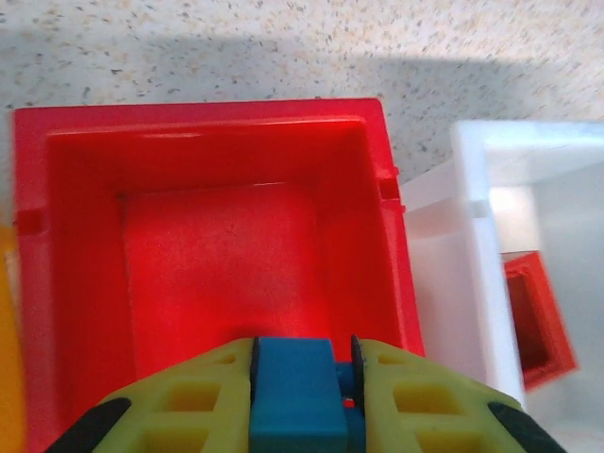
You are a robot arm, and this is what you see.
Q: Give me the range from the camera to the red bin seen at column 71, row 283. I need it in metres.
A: approximately 0.115 metres
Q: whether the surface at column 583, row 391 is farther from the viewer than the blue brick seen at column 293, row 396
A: yep
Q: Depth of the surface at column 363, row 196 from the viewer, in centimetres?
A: approximately 13.9 centimetres
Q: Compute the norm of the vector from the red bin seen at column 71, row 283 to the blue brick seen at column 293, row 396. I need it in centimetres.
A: approximately 8.9 centimetres
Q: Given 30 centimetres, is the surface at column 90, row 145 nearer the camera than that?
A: yep
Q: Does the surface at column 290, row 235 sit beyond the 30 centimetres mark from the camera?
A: nope
